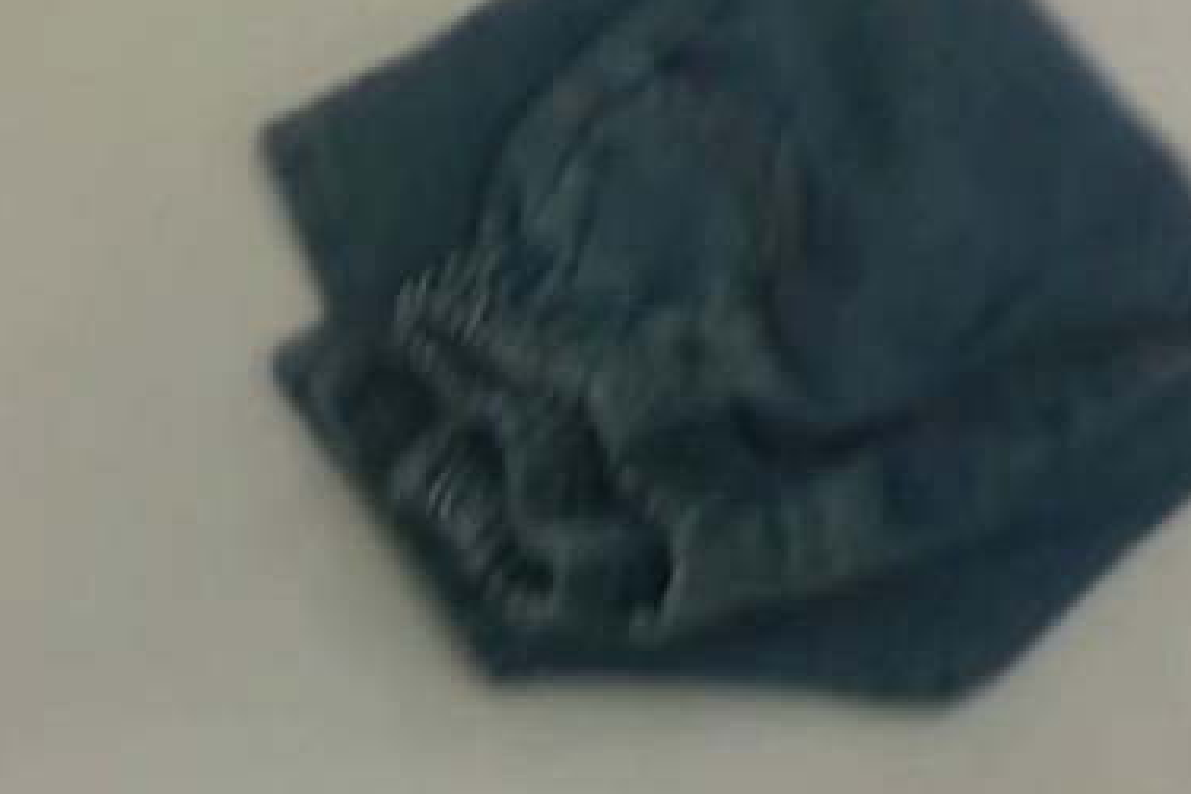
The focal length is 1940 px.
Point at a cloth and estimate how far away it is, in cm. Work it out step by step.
Pixel: (779, 328)
Edges: (421, 562), (1082, 57)
Size in the image = √((1082 − 421)² + (562 − 57)²) = 832 px
Actual size ≈ 26.7 cm
Distance = focal length × actual size ÷ size in the image = 1940 × 26.7 ÷ 832 = 62.3 cm
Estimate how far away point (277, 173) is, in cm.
64.1
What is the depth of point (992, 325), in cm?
59.3
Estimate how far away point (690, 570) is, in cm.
56.9
